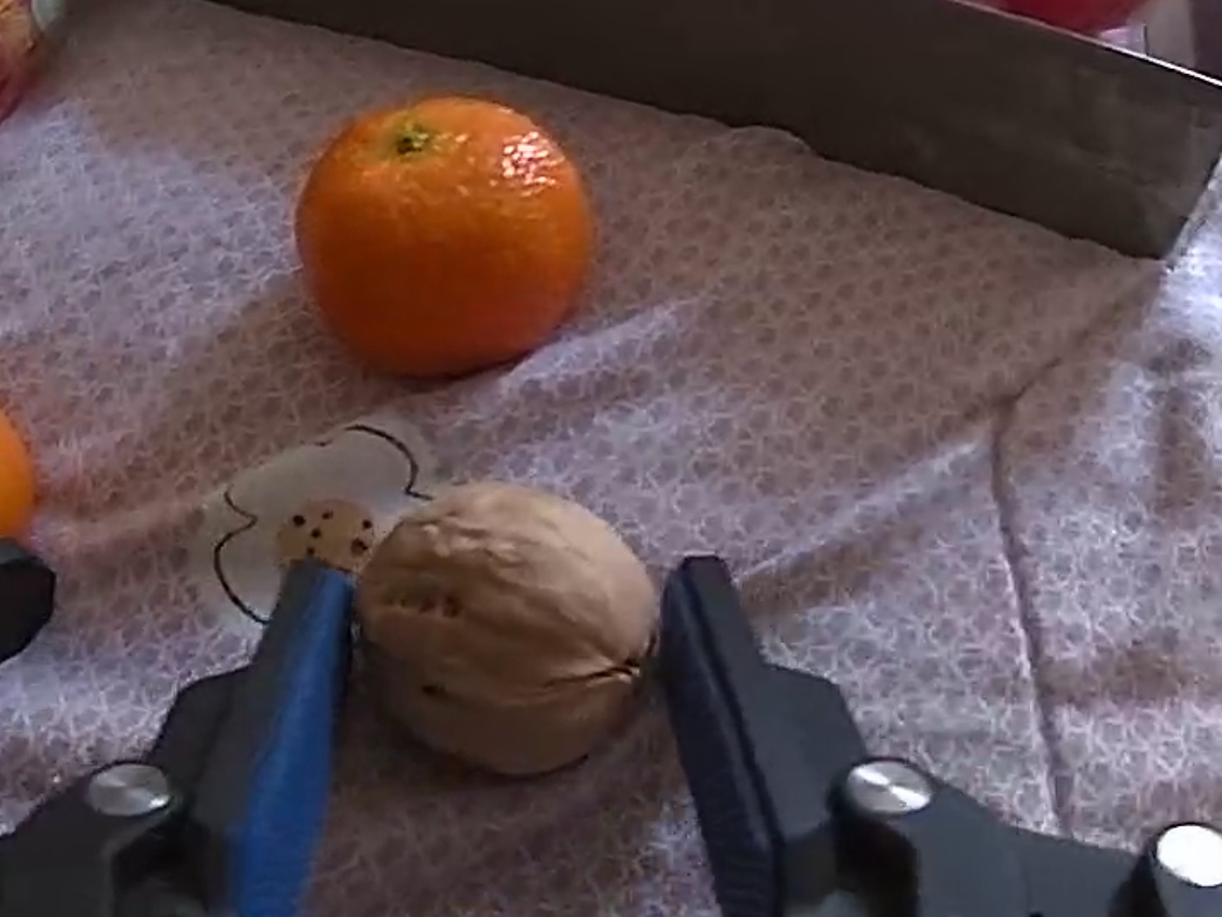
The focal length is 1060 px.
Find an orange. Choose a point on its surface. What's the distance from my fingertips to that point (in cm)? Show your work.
Where the fingertips would meet: at (521, 610), depth ≈ 12.9 cm
Orange: at (441, 223), depth ≈ 13.5 cm
Ahead = object depth - fingertip depth = 13.5 - 12.9 = 0.6 cm
Right of the fingertips ≈ -1.0 cm
Down from the fingertips ≈ -4.9 cm
Total distance = √(ahead² + right² + down²) = √(0.6² + (-1.0)² + (-4.9)²) = 5.0 cm
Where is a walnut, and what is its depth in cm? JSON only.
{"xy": [508, 617], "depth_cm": 10.6}
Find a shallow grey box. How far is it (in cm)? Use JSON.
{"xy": [1013, 115], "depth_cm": 16.0}
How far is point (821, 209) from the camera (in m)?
0.170
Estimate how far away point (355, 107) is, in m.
0.188
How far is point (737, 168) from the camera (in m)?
0.177
